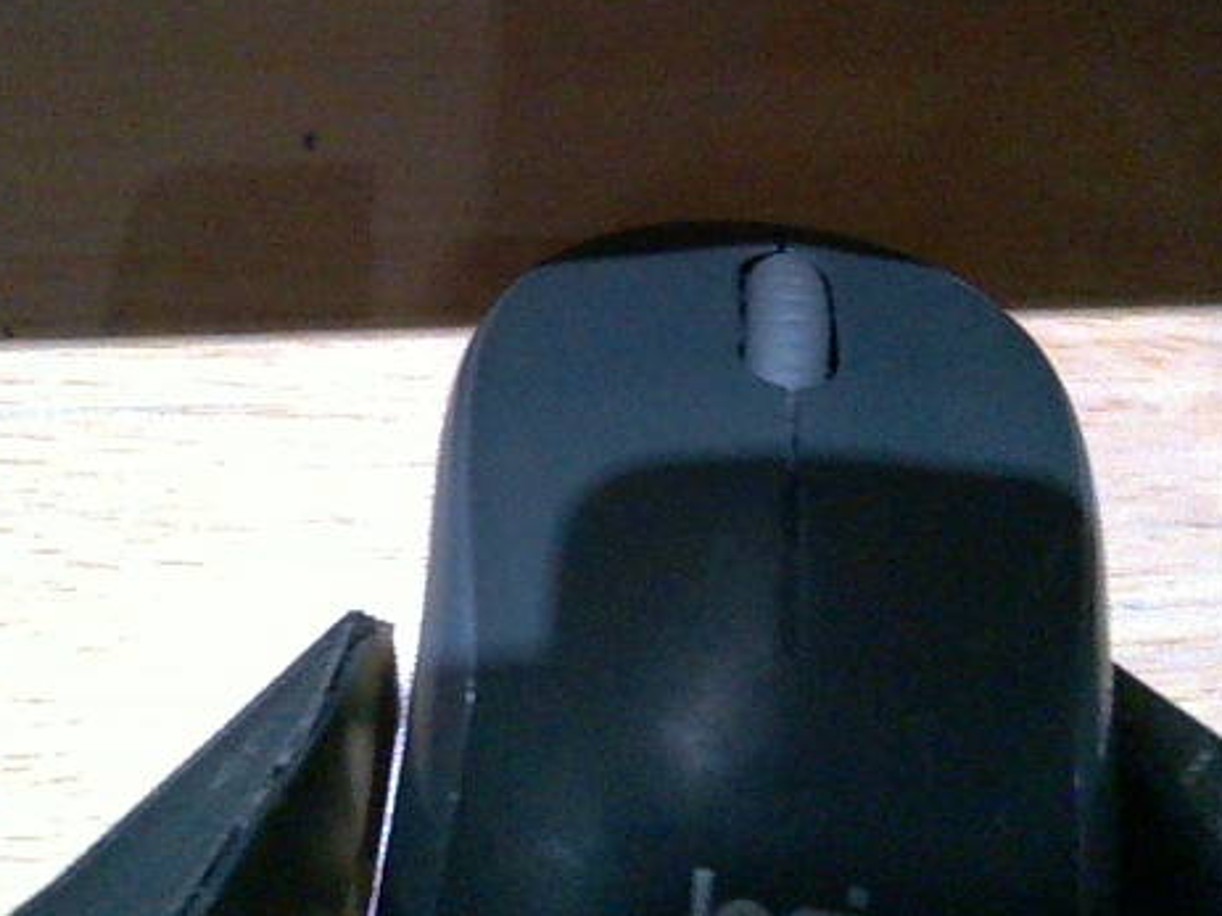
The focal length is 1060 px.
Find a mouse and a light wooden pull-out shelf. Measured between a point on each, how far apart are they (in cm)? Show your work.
Mouse: pixel (774, 648), depth ≈ 8.0 cm
Light wooden pull-out shelf: pixel (51, 521), depth ≈ 11.1 cm
Offset in the image plane ≈ 7.2 cm
Depth offset = 11.1 - 8.0 = 3.1 cm
Distance = √(offset in the image plane² + depth offset²) = √(7.2² + 3.1²) = 7.8 cm
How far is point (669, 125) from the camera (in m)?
0.132
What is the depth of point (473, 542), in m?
0.086
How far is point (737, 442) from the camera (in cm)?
8.8
